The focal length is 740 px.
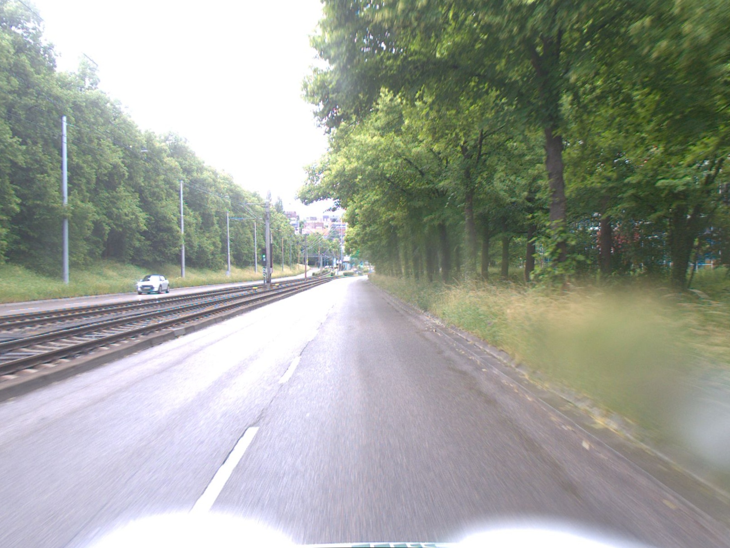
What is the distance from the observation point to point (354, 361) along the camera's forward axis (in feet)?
40.5

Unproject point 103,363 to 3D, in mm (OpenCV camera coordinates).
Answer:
(-4236, 1383, 11977)

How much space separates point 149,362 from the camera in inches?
490

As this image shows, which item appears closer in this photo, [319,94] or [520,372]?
[520,372]

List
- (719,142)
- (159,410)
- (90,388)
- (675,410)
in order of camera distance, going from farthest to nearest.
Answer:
(719,142)
(90,388)
(159,410)
(675,410)

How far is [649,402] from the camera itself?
224 inches

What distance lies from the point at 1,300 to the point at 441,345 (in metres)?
29.5

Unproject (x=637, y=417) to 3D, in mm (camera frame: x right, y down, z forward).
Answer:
(2478, 1243, 6691)

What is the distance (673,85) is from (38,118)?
4834 centimetres

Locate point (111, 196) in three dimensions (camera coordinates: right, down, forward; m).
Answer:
(-21.83, -6.40, 63.61)

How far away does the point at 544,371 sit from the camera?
10.1 m

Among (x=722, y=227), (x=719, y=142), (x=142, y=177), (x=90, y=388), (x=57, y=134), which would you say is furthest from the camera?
(x=142, y=177)

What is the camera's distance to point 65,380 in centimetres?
1021

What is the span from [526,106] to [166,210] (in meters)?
68.8

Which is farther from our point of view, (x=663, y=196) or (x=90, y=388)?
(x=663, y=196)

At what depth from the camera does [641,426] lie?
6.43 meters

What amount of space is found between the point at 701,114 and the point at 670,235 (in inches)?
537

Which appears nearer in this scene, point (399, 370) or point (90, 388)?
point (90, 388)

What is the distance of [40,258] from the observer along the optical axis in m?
49.1

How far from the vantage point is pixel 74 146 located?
54.9 metres

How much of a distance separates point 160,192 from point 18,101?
101 ft

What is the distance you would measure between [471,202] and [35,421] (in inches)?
719

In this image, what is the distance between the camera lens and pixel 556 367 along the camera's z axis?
9.16 meters
